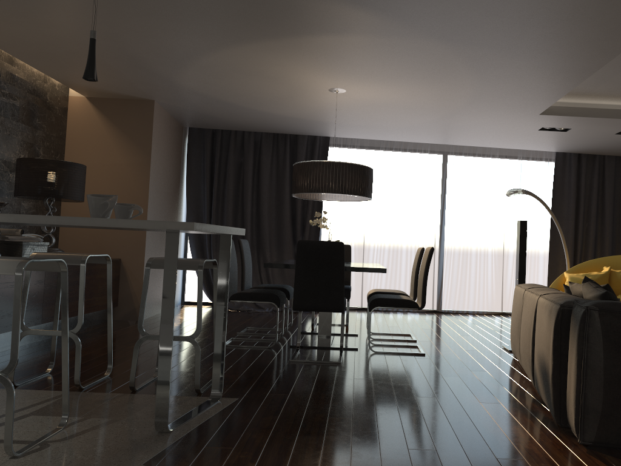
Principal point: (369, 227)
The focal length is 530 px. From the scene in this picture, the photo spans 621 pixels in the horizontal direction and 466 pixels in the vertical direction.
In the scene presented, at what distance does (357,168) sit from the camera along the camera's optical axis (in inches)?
198

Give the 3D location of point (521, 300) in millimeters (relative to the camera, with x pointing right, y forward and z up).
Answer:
(1236, 4323, -591)

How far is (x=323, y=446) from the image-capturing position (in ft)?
8.02

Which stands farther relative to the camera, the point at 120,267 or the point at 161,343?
the point at 120,267

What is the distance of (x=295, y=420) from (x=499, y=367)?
214cm

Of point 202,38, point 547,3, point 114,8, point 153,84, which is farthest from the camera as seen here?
point 153,84

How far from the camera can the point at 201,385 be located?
11.1ft

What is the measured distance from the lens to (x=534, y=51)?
4.14 m

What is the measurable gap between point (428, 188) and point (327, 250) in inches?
167

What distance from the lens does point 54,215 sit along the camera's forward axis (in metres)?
5.88

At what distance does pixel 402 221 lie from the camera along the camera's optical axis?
8.19 meters

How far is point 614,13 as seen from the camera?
343 cm

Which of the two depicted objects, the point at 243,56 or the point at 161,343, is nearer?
the point at 161,343

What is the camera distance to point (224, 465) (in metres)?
2.19

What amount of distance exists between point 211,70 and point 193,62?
9.1 inches

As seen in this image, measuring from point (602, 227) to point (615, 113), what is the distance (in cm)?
269

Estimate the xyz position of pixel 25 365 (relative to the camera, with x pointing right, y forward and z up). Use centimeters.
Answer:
(-238, 370, -96)

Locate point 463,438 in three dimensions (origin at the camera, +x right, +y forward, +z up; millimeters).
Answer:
(466, 2637, -1041)

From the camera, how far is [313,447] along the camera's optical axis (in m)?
2.43

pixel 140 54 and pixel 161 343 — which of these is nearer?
pixel 161 343

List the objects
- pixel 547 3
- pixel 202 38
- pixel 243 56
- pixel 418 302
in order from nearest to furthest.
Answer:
pixel 547 3
pixel 202 38
pixel 243 56
pixel 418 302

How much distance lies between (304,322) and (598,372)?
4.37 m

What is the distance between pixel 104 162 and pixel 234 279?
2382mm
